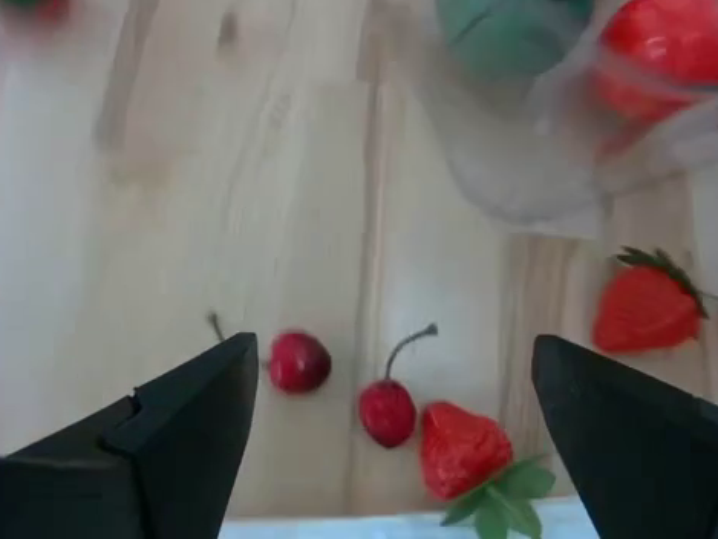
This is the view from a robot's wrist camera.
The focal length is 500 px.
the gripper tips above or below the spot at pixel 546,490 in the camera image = Above.
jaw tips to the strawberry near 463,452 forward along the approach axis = 1.5 in.
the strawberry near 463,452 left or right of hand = Right.
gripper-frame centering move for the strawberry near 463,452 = Right by 1.1 in, down by 2.3 in.
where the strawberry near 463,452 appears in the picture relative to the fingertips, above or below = Below.
